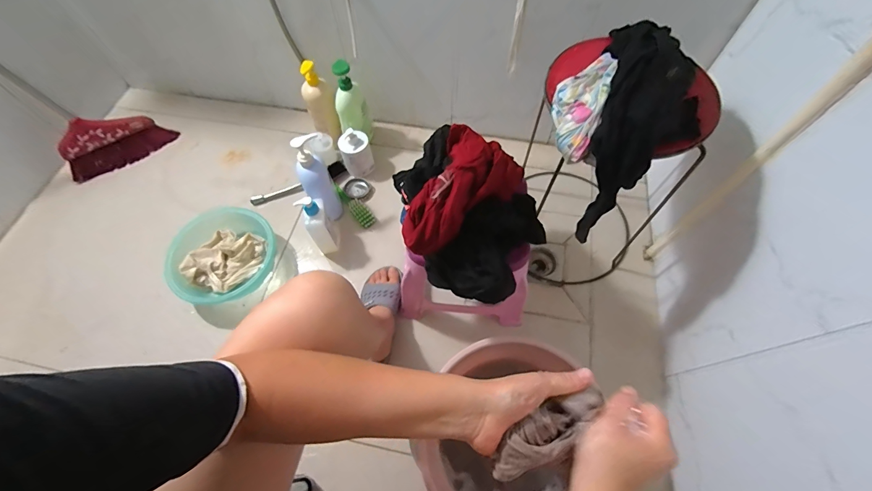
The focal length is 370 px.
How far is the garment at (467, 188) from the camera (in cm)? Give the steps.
Endpoints: (404, 243), (522, 167)
Real size ≈ 21.0 cm
Apparent size = √((522 - 404)² + (243 - 167)²) = 140 px
Depth = focal length × real size / apparent size = 370 × 21.0 / 140 = 55.5 cm
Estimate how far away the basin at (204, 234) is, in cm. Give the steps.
Endpoints: (165, 256), (275, 255)
Real size ≈ 28.4 cm
Apparent size = √((275 - 165)² + (256 - 255)²) = 110 px
Depth = focal length × real size / apparent size = 370 × 28.4 / 110 = 95.5 cm
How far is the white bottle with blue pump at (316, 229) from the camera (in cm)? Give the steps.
Endpoints: (304, 197), (334, 252)
Real size ≈ 15.9 cm
Apparent size = √((334 - 304)² + (252 - 197)²) = 63 px
Depth = focal length × real size / apparent size = 370 × 15.9 / 63 = 93.4 cm
